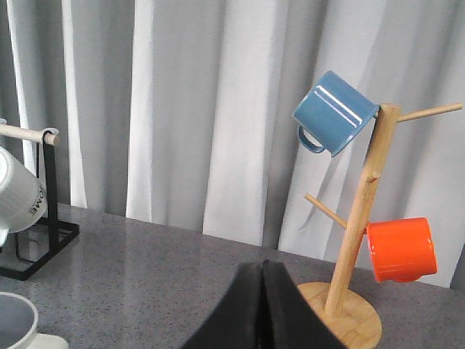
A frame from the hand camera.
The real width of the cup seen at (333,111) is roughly 66 mm.
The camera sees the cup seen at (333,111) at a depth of 430 mm.
